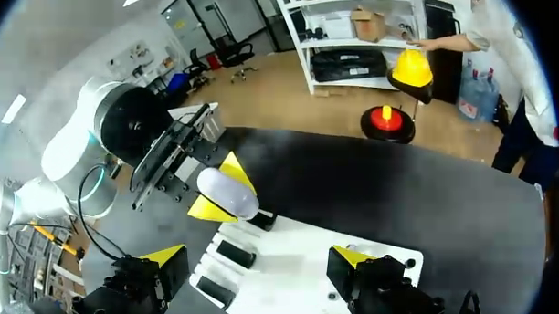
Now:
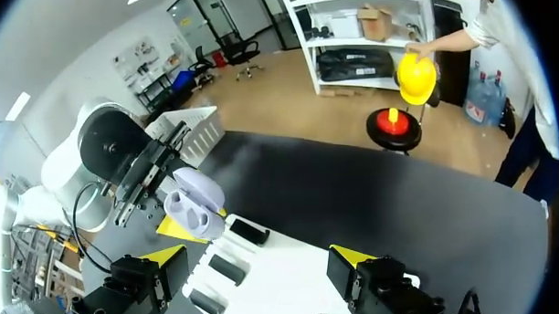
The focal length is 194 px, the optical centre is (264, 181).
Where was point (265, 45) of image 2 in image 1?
[259, 47]
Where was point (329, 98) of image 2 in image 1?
[323, 98]
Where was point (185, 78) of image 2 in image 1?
[180, 80]
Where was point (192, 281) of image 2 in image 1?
[200, 270]
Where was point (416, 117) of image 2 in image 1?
[410, 114]
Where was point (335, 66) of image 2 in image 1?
[329, 66]
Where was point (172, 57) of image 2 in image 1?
[166, 59]
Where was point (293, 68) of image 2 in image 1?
[287, 70]
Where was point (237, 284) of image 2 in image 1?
[246, 269]
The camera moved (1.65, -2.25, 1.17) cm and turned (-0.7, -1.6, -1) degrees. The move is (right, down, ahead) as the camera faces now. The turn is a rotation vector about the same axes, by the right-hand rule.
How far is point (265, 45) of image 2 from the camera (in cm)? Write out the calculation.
In image 1: (259, 47)
Lens distortion: too large to triangulate
Depth by eye ≈ 333.2 cm
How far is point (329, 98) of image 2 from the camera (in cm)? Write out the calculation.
In image 1: (323, 98)
Lens distortion: too large to triangulate
Depth by eye ≈ 169.1 cm
